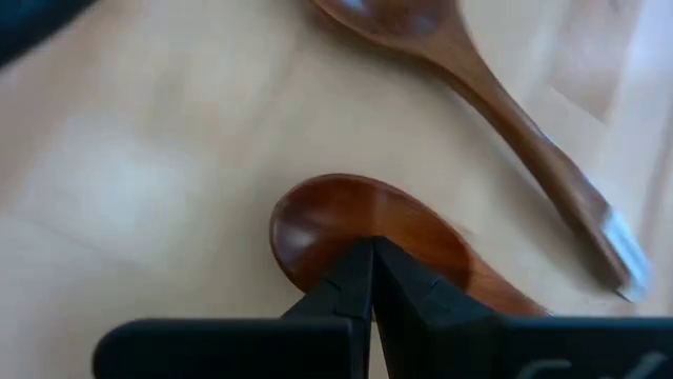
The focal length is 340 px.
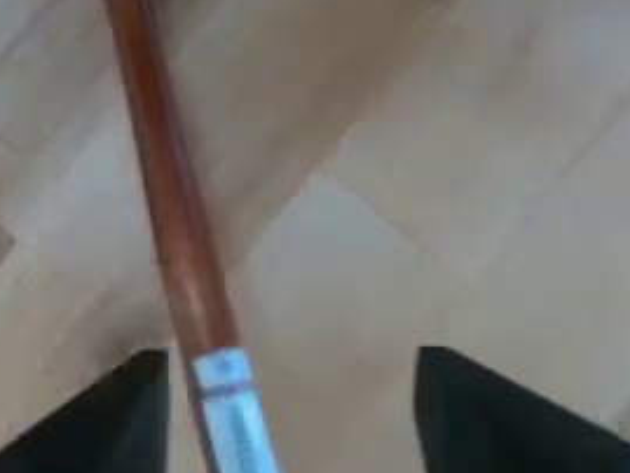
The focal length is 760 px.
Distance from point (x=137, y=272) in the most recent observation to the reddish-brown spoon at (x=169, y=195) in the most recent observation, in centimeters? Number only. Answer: 2.1
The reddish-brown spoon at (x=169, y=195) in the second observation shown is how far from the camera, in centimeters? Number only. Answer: 16.9
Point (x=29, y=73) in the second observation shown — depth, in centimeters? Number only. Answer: 17.7
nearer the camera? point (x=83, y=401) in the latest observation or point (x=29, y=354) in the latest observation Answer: point (x=83, y=401) in the latest observation
